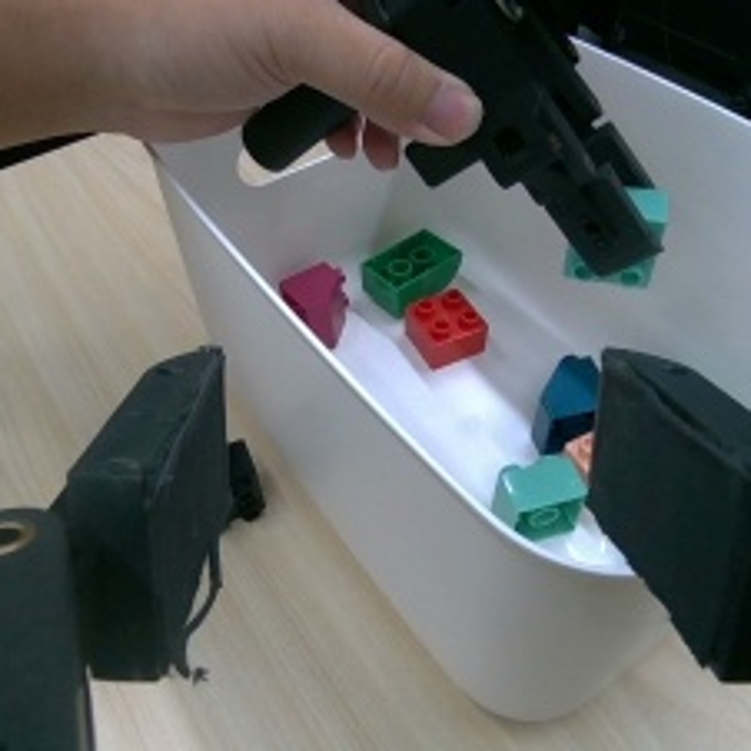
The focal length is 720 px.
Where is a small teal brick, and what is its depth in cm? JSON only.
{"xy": [539, 493], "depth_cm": 28.7}
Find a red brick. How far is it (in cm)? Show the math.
Position in the image: (446, 323)
Opposite edges: (430, 295), (463, 361)
Size in the image = √((463 − 430)² + (361 − 295)²) = 74 px
Actual size ≈ 3.7 cm
Distance from the camera = focal length × actual size / size in the image = 720 × 3.7 / 74 = 36.0 cm
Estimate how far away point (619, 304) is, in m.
0.348
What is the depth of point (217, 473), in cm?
9.5
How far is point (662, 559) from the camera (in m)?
0.084
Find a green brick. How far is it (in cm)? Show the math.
Position in the image: (410, 267)
Opposite edges: (369, 297), (450, 245)
Size in the image = √((450 − 369)² + (297 − 245)²) = 96 px
Actual size ≈ 5.5 cm
Distance from the camera = focal length × actual size / size in the image = 720 × 5.5 / 96 = 41.2 cm
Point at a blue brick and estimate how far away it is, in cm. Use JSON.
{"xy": [566, 400], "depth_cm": 31.7}
